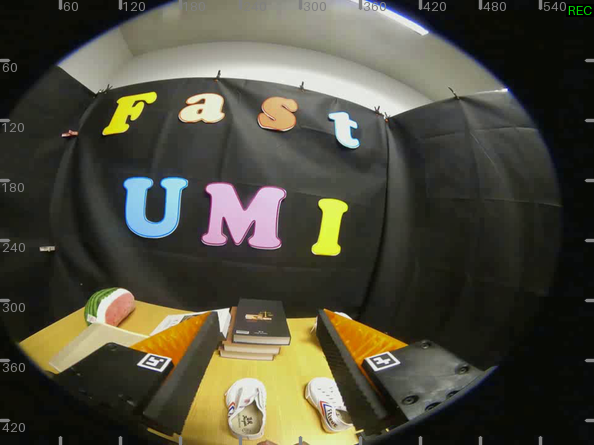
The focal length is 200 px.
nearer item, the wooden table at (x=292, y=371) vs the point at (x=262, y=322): the wooden table at (x=292, y=371)
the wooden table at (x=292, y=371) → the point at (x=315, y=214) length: 76.6 centimeters
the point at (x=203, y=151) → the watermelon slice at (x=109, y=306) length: 84.9 centimeters
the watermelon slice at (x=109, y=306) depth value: 39.7 centimeters
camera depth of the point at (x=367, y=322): 105.4 centimeters
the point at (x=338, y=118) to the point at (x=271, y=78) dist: 49.7 centimeters
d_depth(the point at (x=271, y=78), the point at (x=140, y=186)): 19.0 centimeters
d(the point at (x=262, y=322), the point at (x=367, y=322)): 84.1 centimeters
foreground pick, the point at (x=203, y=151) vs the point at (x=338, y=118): the point at (x=203, y=151)
